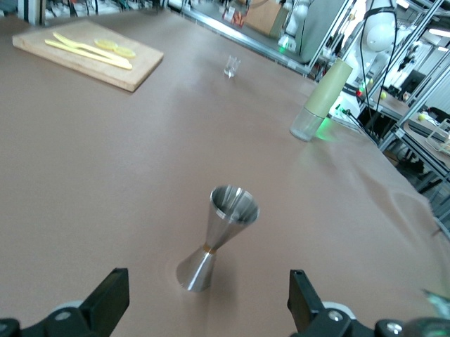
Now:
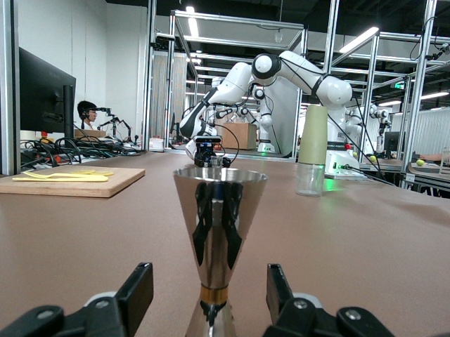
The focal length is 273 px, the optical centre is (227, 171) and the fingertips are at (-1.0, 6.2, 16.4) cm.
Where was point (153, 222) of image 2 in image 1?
[169, 137]
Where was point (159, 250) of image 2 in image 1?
[165, 181]
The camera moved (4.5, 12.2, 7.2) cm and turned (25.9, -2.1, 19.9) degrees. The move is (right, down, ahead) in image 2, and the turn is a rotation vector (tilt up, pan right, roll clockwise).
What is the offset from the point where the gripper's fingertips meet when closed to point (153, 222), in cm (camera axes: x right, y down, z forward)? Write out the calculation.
Same point in image 1: (169, 137)
Lens distortion: small
Corrected for the turn = (169, 137) rotated by (-25.9, 2.1, -19.9) degrees = (190, 283)
Parallax in y = 283 - 222 = 61 px
Pixels from centre = 283 - 171 = 112 px
Depth = (focal length · move down - pixels from centre · move ahead) / parallax = (273 · 12.2 - 112 · 7.2) / 61 = (3330.6 - 806.4) / 61 = 2524.2 / 61 = 41.4 cm
Right of the camera = (x - centre x) · depth / focal length = (153 - 227) · 41.4 / 273 = -11.2 cm
Down from the camera = (y - centre y) · depth / focal length = (222 - 171) · 41.4 / 273 = 7.7 cm
Offset = (right, down, depth) - fingertips = (-11.2, 7.7, 41.4) - (-1.0, 6.2, 16.4) = (-10.2, 1.5, 25.0) cm
Is that point where the fingertips would close? no
